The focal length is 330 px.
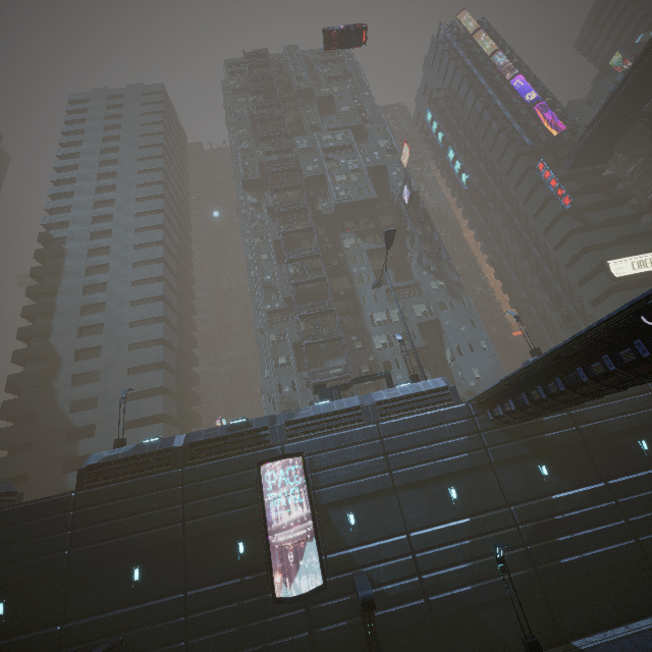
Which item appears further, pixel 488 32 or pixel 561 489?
pixel 488 32

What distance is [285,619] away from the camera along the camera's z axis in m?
16.2

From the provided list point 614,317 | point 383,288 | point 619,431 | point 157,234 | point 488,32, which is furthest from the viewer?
point 488,32

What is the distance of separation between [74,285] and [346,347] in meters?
35.6

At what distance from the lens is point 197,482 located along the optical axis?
746 inches

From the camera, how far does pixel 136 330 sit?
3881cm

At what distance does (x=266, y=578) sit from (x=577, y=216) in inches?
2073

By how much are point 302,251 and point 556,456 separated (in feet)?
106

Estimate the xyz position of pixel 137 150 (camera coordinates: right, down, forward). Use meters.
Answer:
(-30.69, -28.54, 52.94)

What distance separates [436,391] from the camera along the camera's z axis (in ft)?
71.2

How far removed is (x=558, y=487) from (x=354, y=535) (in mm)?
12202

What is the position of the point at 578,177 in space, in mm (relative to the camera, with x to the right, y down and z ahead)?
(37246, -21896, 48156)

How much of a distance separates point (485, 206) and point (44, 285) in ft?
224

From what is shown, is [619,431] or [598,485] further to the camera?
[619,431]

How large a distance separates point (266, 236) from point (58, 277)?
27558 millimetres

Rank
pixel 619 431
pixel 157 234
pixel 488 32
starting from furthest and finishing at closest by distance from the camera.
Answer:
pixel 488 32 > pixel 157 234 > pixel 619 431

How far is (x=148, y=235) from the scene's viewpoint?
4512cm

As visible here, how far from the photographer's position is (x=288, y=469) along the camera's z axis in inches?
755

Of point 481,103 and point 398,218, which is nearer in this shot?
point 398,218

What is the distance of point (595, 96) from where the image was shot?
57.3 meters

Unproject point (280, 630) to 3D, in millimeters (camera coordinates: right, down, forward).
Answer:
(-2227, 14940, 16016)

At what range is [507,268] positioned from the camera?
2041 inches

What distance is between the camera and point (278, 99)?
54.8 meters
